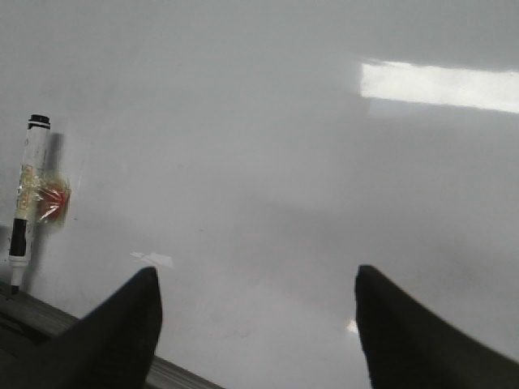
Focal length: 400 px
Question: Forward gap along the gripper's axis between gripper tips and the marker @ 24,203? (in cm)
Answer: 20.1

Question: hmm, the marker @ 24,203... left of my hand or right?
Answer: left

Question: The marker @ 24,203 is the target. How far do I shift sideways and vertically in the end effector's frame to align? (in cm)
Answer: left 18.9; down 5.5

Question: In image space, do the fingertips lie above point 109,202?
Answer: no

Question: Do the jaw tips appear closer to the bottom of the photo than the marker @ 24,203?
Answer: yes

